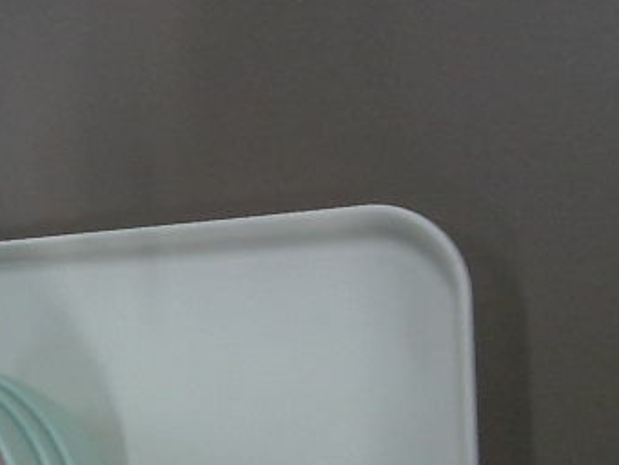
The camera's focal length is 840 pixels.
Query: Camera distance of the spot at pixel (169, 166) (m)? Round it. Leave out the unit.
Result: 0.35
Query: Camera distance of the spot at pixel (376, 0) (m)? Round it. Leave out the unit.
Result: 0.33
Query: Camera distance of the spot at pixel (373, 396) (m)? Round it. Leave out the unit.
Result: 0.31
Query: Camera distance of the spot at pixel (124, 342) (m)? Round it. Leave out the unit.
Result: 0.34
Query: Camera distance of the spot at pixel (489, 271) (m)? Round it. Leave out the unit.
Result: 0.30
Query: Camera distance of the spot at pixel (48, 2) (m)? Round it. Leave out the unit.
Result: 0.38
